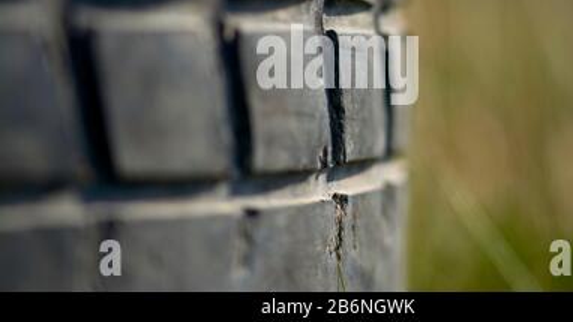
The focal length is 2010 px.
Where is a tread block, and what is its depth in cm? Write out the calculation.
Pixel: (164, 104)
Edges: (128, 30), (198, 177)
Span in pixels = sqrt((198 - 128)^2 + (177 - 30)^2) = 163 px
Physical span ≈ 4.3 cm
Depth = focal length * physical span / span in pixels = 2010 * 4.3 / 163 = 53.0 cm
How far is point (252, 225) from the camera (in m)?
0.555
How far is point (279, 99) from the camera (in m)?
0.563
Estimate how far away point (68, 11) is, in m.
0.515
